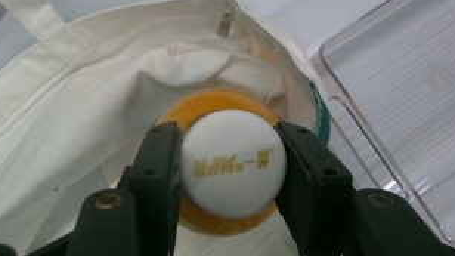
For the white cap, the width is 2.9 centimeters.
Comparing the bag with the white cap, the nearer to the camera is the white cap.
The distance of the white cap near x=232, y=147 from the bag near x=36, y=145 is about 14.6 centimeters.
